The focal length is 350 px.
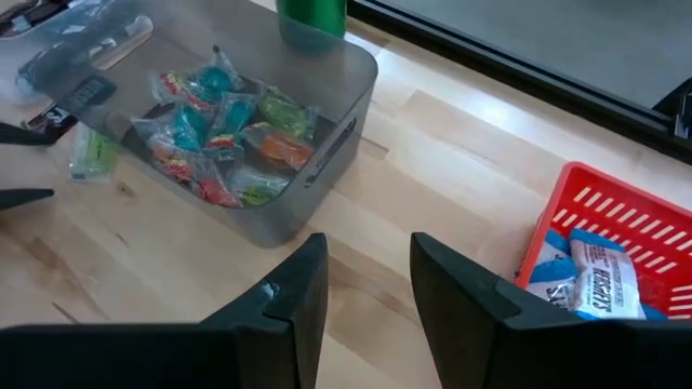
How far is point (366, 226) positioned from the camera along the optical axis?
10.19 inches

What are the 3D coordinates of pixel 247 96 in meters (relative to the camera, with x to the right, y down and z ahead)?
(-0.083, -0.081, 0.302)

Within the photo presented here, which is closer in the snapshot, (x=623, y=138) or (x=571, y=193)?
(x=571, y=193)

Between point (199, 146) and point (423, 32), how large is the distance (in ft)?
0.763

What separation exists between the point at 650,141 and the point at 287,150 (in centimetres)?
29.8

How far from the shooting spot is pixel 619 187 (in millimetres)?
212

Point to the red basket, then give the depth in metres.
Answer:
(616, 243), 0.228 metres

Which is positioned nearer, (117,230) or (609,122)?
(117,230)

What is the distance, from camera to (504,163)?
0.937 feet

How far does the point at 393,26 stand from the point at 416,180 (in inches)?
6.94

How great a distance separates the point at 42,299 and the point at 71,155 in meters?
0.116

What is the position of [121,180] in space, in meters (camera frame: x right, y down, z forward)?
(-0.175, -0.008, 0.276)

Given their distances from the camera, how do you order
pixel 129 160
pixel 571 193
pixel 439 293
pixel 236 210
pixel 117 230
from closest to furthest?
pixel 439 293 → pixel 236 210 → pixel 571 193 → pixel 117 230 → pixel 129 160

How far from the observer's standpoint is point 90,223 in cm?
25.8

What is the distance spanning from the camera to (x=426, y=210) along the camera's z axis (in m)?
0.265

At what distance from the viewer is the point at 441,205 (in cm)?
26.7

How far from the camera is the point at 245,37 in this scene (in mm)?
299

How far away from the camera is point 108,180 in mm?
275
